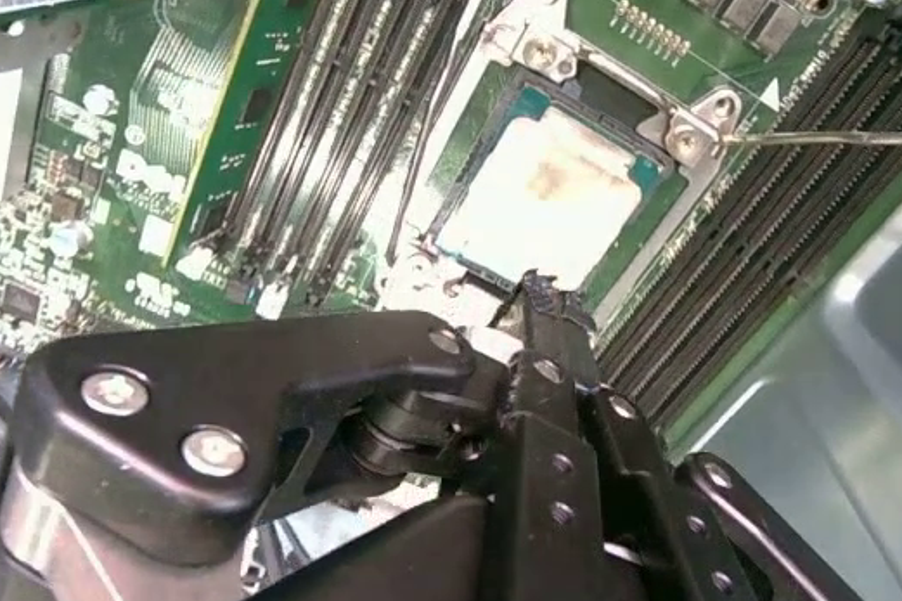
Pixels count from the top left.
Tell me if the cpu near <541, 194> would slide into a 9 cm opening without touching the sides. yes
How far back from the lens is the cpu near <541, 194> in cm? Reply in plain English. From the look of it, the cpu near <541, 194> is 19.1 cm from the camera.
